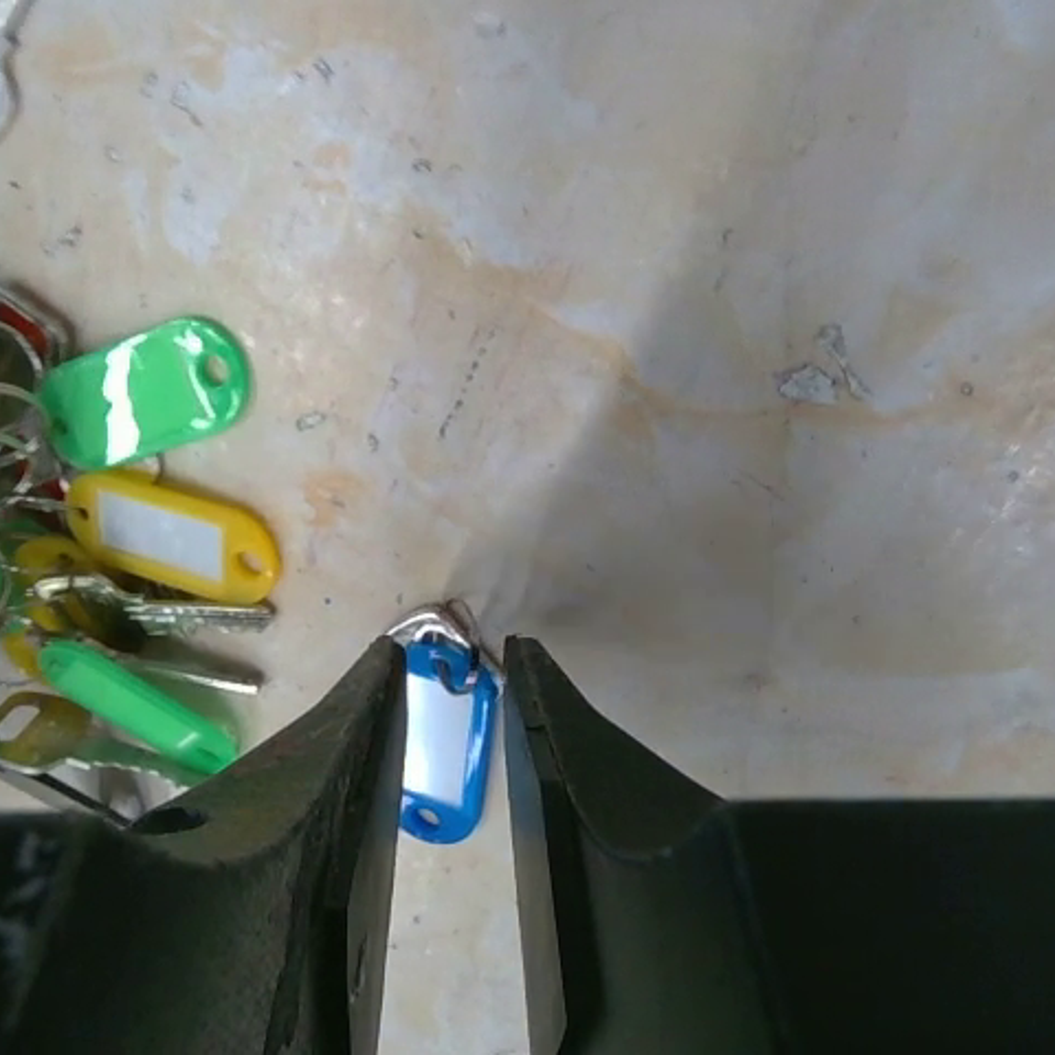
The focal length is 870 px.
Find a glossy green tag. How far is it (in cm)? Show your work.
Position in the image: (165, 385)
Opposite edges: (128, 340), (166, 450)
Span in the image = sqrt((166 - 128)**2 + (450 - 340)**2) = 116 px
Physical span ~ 2.2 cm
Depth = focal length * physical span / span in the image = 870 * 2.2 / 116 = 16.5 cm
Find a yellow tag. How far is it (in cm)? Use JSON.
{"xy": [205, 548], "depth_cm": 17.6}
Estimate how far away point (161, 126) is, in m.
0.149
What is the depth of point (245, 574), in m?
0.176
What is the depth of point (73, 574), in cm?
18.1
